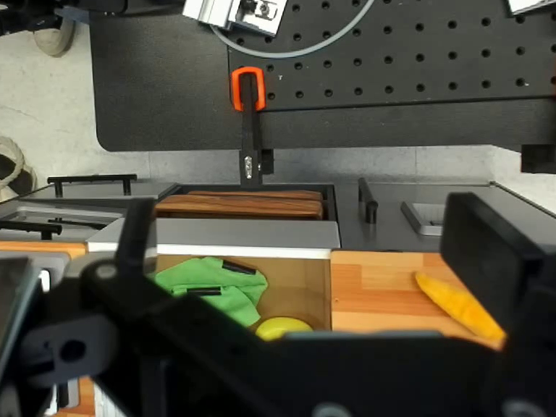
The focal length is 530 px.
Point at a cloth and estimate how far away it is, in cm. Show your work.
Location: (200, 273)
Edge pixels: (176, 265), (258, 301)
Size in the image = √((258 − 176)² + (301 − 265)²) = 90 px
True size ≈ 13.3 cm
Distance from the camera = focal length × true size ÷ size in the image = 530 × 13.3 ÷ 90 = 78.3 cm
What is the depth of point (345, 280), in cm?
66.2
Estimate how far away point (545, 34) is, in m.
0.432
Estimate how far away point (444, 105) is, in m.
0.461
